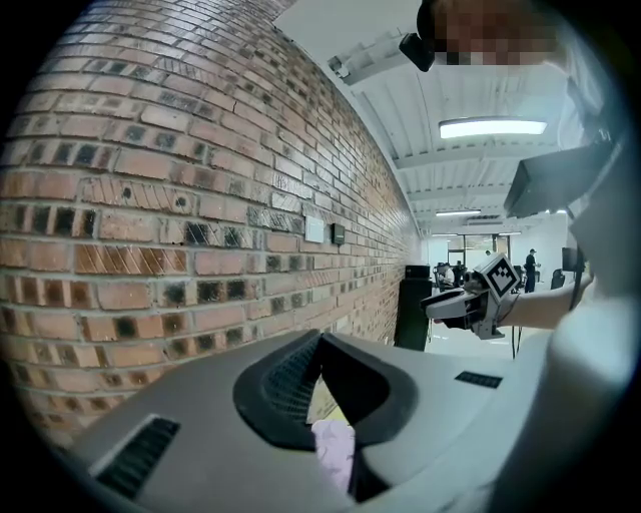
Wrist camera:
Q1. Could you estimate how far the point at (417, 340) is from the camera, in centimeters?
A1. The camera is 198.2 cm from the point at (417, 340).

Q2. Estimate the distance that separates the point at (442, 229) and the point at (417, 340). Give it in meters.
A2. I get 4.355 m.

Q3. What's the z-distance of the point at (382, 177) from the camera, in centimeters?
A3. I'd estimate 141.0 cm.

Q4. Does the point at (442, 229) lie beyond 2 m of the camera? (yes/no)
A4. yes

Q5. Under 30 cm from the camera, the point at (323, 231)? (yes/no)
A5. no

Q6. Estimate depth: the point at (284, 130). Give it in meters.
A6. 0.436 m.

